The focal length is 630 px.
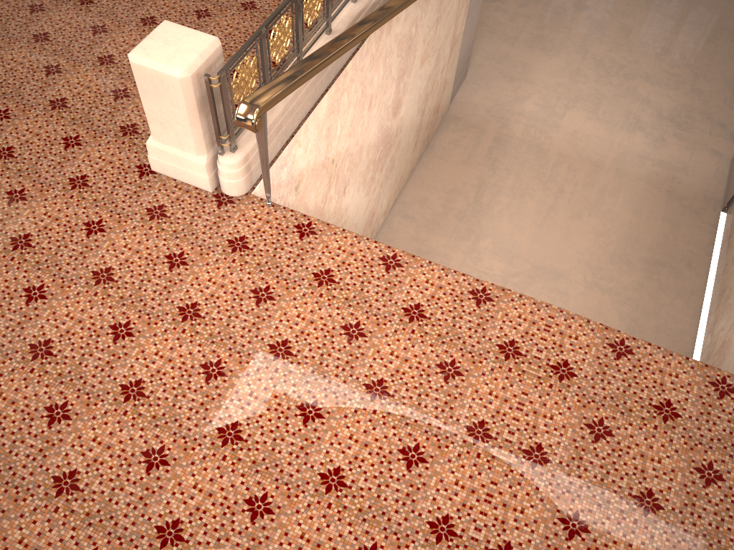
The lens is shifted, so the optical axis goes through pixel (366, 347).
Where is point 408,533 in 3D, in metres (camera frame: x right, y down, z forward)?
(0.20, 0.87, 2.94)

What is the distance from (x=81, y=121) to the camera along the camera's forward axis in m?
4.24

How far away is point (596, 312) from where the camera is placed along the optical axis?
288 inches

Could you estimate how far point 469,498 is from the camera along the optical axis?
3043mm

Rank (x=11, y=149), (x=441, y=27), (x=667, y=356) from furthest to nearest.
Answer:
(x=441, y=27), (x=11, y=149), (x=667, y=356)

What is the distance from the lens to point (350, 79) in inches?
191

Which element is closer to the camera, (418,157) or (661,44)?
(418,157)

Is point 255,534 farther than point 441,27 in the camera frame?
No

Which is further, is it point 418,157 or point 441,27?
point 418,157

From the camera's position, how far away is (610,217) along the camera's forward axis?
26.6 feet

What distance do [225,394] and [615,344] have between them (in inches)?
85.0

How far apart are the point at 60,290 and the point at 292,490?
1.76m

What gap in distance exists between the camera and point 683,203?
8.31 meters

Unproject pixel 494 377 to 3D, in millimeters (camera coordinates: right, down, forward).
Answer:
(684, 163, 3393)

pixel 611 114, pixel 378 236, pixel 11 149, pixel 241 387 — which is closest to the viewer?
pixel 241 387

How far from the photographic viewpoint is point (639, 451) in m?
3.22

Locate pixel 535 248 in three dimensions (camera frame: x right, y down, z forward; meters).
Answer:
(2.07, -1.22, 7.78)

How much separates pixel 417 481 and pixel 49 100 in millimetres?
3597

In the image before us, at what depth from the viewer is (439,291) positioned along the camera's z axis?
12.0ft

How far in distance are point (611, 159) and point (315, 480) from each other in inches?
292

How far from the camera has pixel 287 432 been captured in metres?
3.17

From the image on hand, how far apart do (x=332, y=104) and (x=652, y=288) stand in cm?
477

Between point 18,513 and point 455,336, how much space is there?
2330 mm
